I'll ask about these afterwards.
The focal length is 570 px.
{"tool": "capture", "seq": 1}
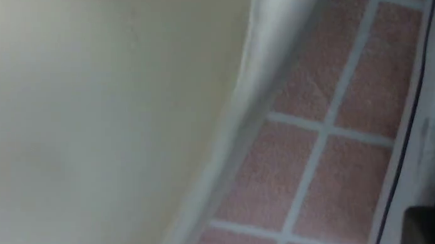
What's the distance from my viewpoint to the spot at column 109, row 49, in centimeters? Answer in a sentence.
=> The estimated depth of the spot at column 109, row 49 from the camera is 13.9 cm.
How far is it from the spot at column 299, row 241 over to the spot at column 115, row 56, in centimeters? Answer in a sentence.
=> The 3D distance between the spot at column 299, row 241 and the spot at column 115, row 56 comes to 9.4 cm.
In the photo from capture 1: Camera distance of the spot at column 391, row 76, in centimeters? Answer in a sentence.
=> The spot at column 391, row 76 sits 16.9 cm from the camera.
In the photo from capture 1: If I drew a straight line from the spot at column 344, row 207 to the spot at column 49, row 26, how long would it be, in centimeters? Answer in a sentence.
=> The distance from the spot at column 344, row 207 to the spot at column 49, row 26 is 11.0 cm.
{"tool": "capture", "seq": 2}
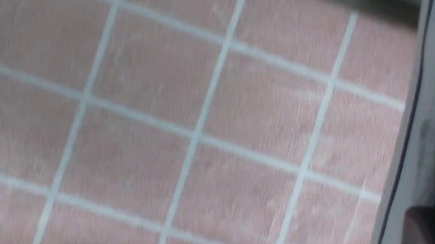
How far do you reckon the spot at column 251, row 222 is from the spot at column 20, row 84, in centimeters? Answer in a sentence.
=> The distance from the spot at column 251, row 222 to the spot at column 20, row 84 is 11.3 cm.
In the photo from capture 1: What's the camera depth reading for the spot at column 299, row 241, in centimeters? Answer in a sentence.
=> The camera is separated from the spot at column 299, row 241 by 19.4 cm.
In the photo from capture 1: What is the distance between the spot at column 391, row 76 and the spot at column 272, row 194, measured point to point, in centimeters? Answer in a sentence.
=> The straight-line distance between the spot at column 391, row 76 and the spot at column 272, row 194 is 5.3 cm.
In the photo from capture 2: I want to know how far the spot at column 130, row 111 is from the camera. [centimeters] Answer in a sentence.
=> Looking through the camera, the spot at column 130, row 111 is about 23.8 cm away.
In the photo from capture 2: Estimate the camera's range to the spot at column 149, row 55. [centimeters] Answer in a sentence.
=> The spot at column 149, row 55 appears at a camera distance of 23.7 cm.
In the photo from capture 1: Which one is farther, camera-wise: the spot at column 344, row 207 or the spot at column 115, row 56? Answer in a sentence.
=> For the spot at column 344, row 207 versus the spot at column 115, row 56, the deeper object is the spot at column 344, row 207.
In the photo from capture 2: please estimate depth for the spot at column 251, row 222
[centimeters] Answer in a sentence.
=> The z-distance from the camera to the spot at column 251, row 222 is 24.5 cm.
